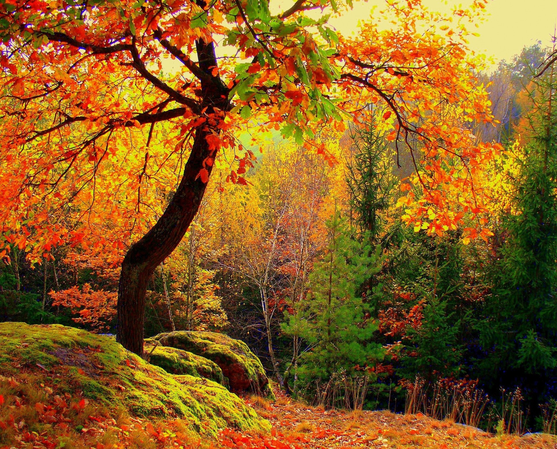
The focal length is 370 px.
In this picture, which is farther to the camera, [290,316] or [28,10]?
[290,316]

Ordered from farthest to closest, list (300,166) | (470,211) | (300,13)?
(300,166)
(470,211)
(300,13)

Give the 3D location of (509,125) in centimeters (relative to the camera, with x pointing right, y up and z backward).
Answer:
(1455, 625, -2344)

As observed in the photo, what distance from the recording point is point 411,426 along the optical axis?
528 cm

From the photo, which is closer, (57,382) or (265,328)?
(57,382)

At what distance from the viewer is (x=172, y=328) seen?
37.6ft

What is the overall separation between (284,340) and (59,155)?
1240 cm

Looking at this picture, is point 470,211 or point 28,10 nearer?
point 28,10

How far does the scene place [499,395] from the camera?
8.70 metres

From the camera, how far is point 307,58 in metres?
1.91

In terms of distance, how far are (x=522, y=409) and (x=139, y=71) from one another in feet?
31.0

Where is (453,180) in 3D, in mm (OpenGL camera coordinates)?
(1997, 498, -4250)

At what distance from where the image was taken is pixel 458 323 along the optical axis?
28.6 ft

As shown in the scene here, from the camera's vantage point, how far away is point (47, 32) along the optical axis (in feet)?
8.90

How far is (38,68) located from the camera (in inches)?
162

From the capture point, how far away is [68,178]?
9258mm

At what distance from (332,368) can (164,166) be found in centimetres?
545

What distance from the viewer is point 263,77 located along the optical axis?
6.96 ft

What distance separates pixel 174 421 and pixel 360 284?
26.2 ft

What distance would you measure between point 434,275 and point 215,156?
753 cm

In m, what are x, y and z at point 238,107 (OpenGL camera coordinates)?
(-0.23, 0.68, -2.18)

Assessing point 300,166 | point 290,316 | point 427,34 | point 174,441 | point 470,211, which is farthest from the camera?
point 300,166

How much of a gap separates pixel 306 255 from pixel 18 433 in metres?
10.6
